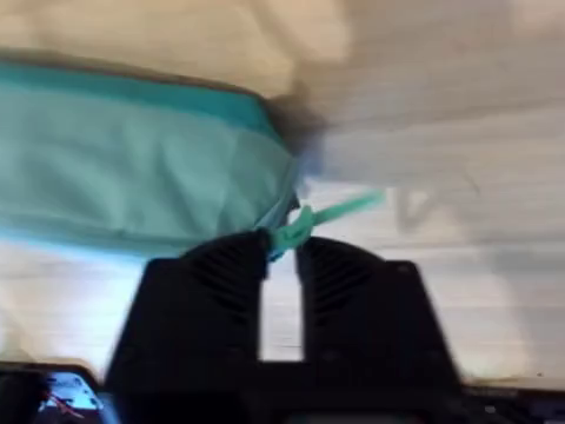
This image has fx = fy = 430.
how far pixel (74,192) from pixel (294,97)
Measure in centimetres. Around 12.4cm.
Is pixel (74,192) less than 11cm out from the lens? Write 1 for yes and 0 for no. 0
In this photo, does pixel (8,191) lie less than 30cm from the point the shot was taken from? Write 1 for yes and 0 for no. 1
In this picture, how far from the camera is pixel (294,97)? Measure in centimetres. Around 23.4cm.
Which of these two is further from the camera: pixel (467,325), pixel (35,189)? Pixel (467,325).
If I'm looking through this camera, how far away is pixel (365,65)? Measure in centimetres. Around 21.7cm.
